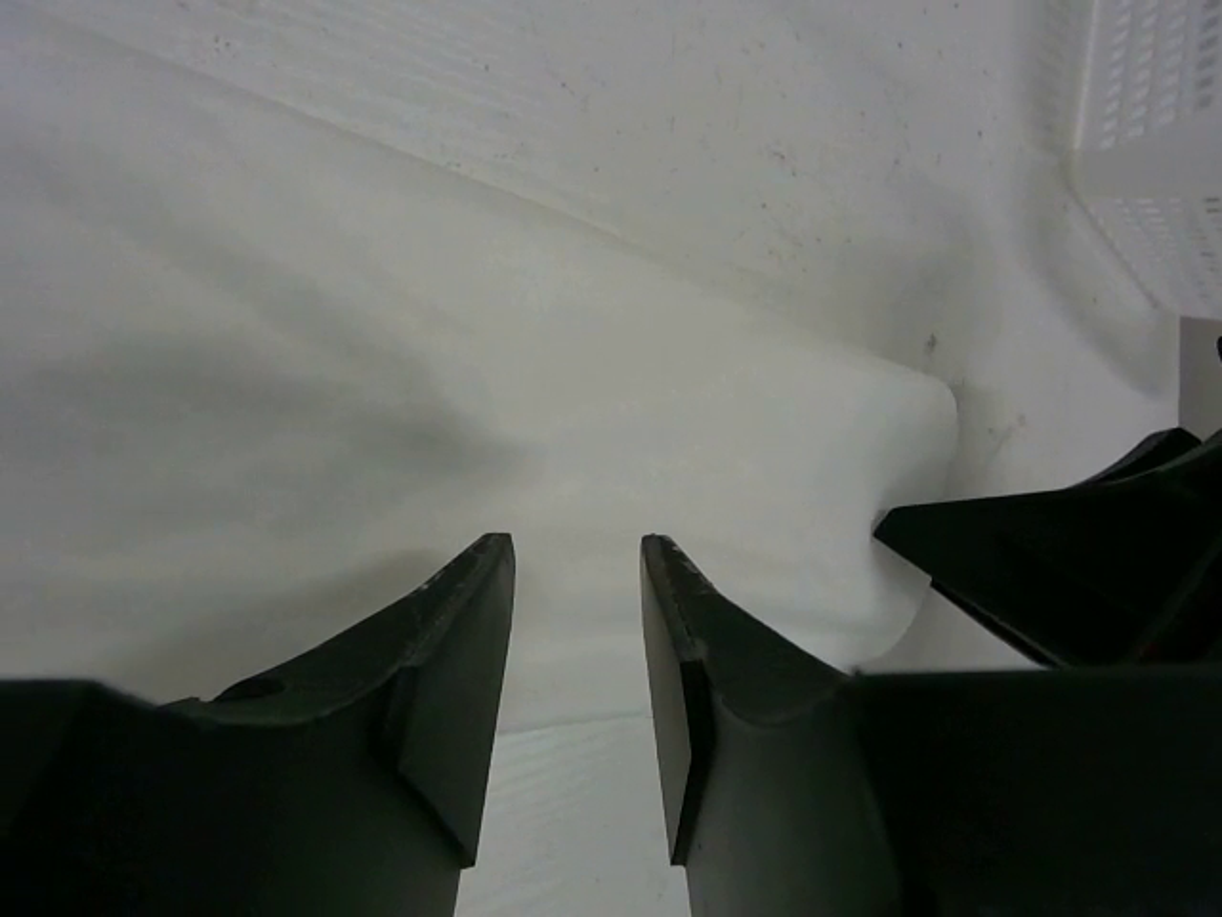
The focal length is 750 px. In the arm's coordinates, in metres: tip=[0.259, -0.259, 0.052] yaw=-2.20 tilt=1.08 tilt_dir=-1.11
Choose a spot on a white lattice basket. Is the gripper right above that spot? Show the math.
White lattice basket: at (1148, 132)
Spot straight below the gripper: (472, 541)
Offset right in the image: about 0.345 m
Offset up in the image: about 0.183 m
Image right, in the arm's axes = (cos(yaw), sin(yaw)) = (cos(-2.20), sin(-2.20)) = (-0.589, -0.808)
Image up, in the arm's axes = (-sin(yaw), cos(yaw)) = (0.808, -0.589)
Move = offset right * image right + offset up * image up = 0.345 * (-0.589, -0.808) + 0.183 * (0.808, -0.589) = (-0.055, -0.387) m
New position = tip + move = (0.259, -0.259) + (-0.055, -0.387) = (0.204, -0.646) m
Length of the move = sqrt((-0.055)^2 + (-0.387)^2) = 0.391 m
Lined up (within 0.02 m)? 0.391 >= 0.02, so no
